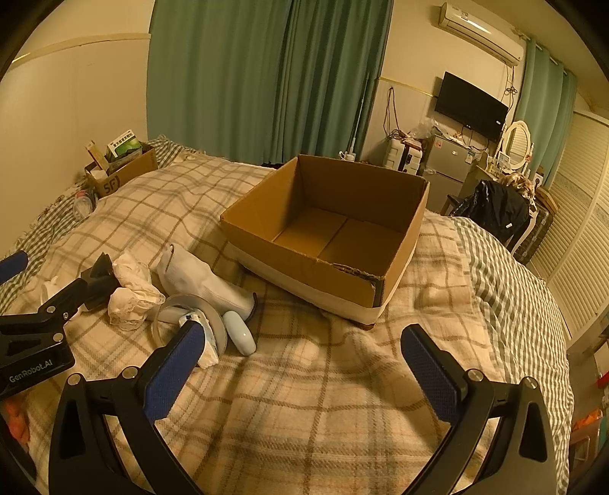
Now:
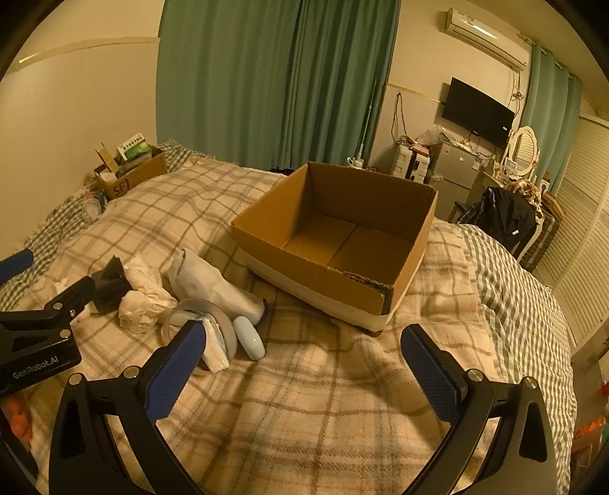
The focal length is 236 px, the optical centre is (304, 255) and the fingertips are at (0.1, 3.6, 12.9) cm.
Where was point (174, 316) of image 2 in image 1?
[163, 313]
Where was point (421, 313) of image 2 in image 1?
[414, 306]
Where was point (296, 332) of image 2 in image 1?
[286, 326]
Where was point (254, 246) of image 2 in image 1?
[243, 239]
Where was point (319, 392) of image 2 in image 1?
[311, 387]
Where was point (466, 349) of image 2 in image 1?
[461, 341]
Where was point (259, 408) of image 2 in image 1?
[249, 404]
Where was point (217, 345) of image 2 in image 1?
[206, 341]
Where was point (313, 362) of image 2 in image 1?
[305, 356]
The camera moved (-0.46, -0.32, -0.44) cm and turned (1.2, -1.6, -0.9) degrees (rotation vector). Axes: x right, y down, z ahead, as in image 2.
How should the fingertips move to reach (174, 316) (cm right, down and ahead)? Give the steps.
In image 1: (163, 313)
Lens distortion: too large to triangulate
Depth by eye ≈ 22.0 cm
Right of the camera ≈ -13.9 cm
Down from the camera ≈ 6.6 cm
From the fingertips = (right, down, depth) − fingertips = (-13.9, 6.6, 22.0) − (0.1, 3.6, 12.9) = (-14.0, 3.0, 9.1) cm
Would closing now pinch that exact spot? no
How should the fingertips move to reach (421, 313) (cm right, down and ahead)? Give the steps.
In image 1: (414, 306)
Lens distortion: too large to triangulate
Depth by eye ≈ 28.5 cm
Right of the camera ≈ 15.9 cm
Down from the camera ≈ 7.9 cm
From the fingertips = (right, down, depth) − fingertips = (15.9, 7.9, 28.5) − (0.1, 3.6, 12.9) = (15.8, 4.3, 15.6) cm
Would closing now pinch that exact spot? no
